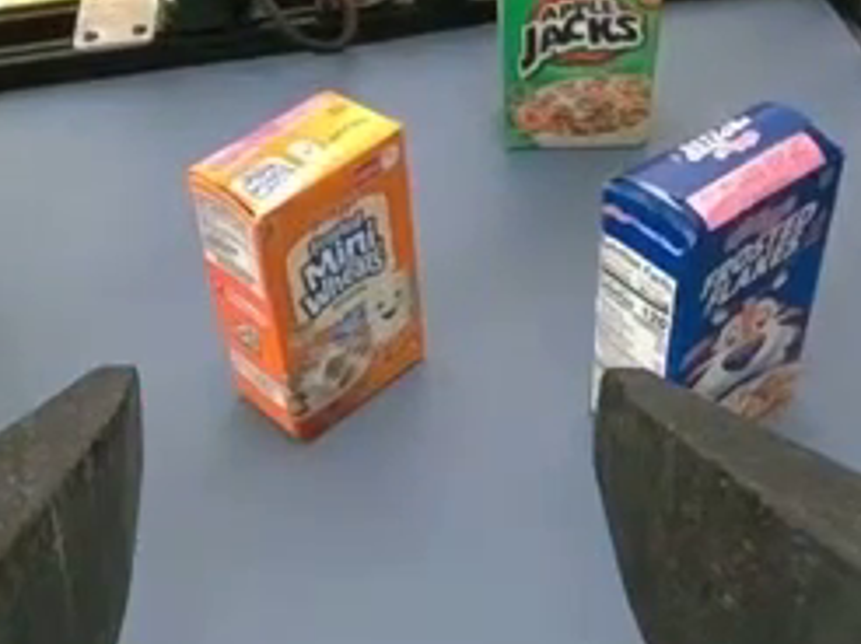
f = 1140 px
- Were the blue box at (722, 208) exchanged with an item placed at the very middle of the picture, in which direction, left or right, would the blue box at (722, 208) be carried?
- left
- To push the blue box at (722, 208) aside, should the gripper travel along the left or right part of the frame?
- right
